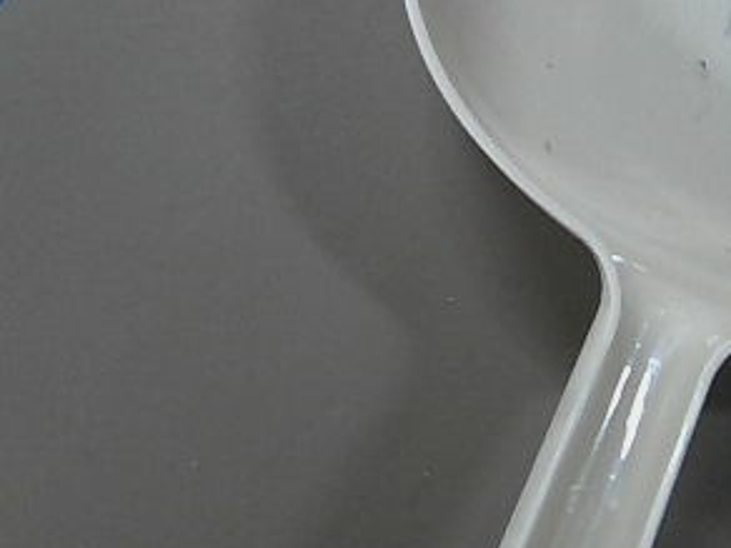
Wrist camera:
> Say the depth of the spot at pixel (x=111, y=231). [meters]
Roughly 0.321 meters from the viewpoint.
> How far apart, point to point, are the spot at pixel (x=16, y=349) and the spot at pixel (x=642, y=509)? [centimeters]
That's roughly 16.8 centimeters.
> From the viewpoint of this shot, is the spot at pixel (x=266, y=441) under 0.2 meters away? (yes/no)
no
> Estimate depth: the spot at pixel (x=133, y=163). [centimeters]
I'd estimate 32.2 centimeters.
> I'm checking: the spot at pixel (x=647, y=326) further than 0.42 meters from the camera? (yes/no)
no
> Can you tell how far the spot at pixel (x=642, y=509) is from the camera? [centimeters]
The spot at pixel (x=642, y=509) sits about 25.3 centimeters away.
